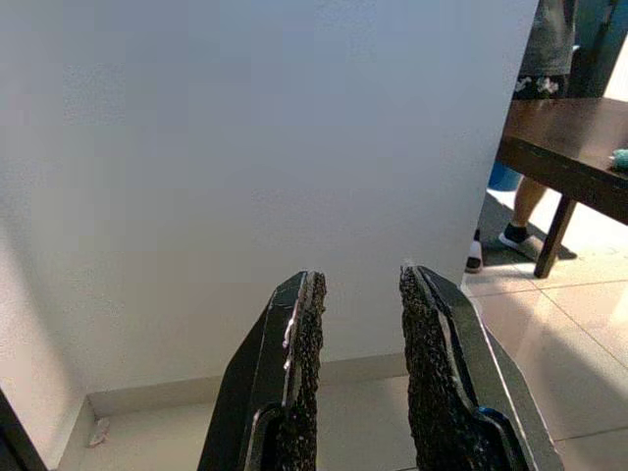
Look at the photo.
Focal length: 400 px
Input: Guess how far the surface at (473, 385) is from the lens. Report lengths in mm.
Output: Roughly 66 mm.
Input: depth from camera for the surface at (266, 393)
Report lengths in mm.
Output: Around 66 mm.
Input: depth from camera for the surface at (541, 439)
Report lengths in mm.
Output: 60 mm, roughly.
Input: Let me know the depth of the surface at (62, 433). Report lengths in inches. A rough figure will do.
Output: 32 in or so.
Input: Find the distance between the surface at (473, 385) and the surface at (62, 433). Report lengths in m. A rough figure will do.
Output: It's about 0.99 m.
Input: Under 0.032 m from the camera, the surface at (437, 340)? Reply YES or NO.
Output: NO.
